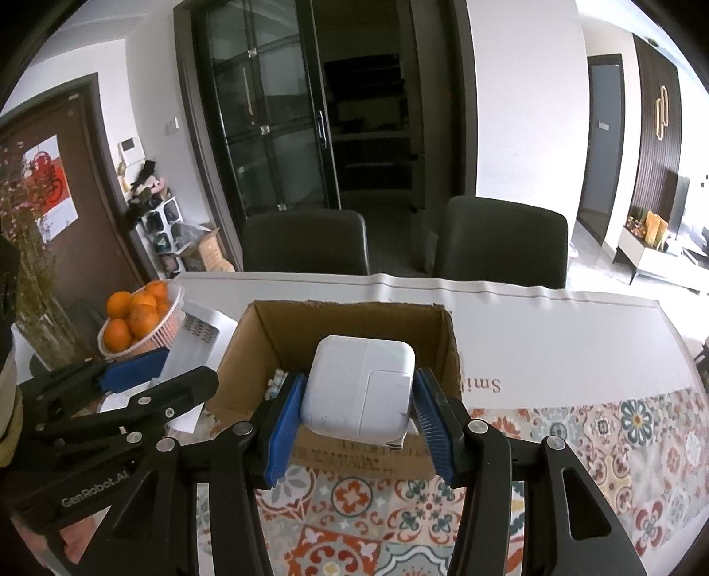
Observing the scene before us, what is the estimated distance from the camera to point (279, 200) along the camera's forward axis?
1.536 metres

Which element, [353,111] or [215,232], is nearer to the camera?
[215,232]

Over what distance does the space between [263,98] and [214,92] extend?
1.159ft

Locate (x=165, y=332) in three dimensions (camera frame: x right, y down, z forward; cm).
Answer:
(-39.1, 5.5, 45.3)

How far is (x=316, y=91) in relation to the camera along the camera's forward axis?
3.429 ft

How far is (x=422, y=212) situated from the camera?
1535mm

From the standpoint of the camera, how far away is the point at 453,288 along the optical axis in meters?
0.535

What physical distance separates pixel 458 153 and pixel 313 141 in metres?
0.766

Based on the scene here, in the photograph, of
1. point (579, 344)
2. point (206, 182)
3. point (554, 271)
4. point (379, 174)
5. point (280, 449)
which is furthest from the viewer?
point (379, 174)

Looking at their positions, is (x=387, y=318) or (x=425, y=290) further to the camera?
(x=425, y=290)

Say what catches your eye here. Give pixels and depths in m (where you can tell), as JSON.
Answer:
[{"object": "cardboard box", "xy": [247, 354], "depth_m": 0.309}, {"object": "counter", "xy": [553, 345], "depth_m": 0.389}, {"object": "patterned tile mat", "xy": [621, 443]}, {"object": "white power adapter", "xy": [361, 394], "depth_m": 0.105}]

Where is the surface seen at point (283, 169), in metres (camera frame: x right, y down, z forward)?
(-0.430, -0.782, 1.396)

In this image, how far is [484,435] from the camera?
0.230ft

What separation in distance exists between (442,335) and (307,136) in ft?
4.531

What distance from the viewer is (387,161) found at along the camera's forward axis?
2.850 metres

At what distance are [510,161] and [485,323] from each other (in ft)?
3.317

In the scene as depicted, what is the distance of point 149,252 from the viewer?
1.567 m

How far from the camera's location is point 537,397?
326 millimetres
